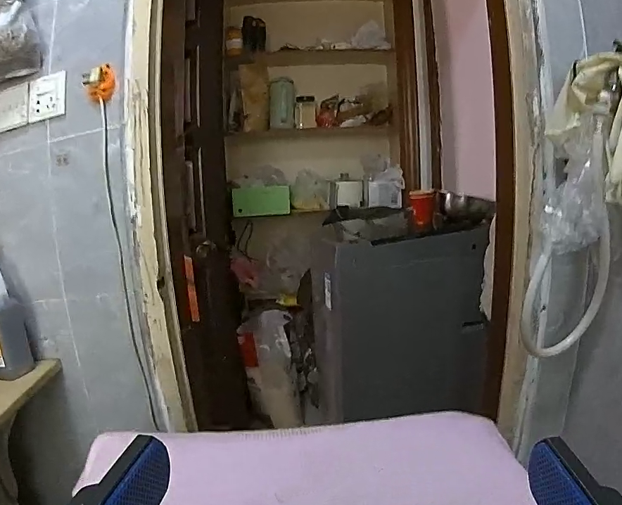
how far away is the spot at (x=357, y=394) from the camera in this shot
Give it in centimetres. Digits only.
117.5

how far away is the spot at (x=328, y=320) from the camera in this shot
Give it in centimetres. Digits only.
128.9

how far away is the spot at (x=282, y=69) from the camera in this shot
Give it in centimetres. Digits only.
198.7

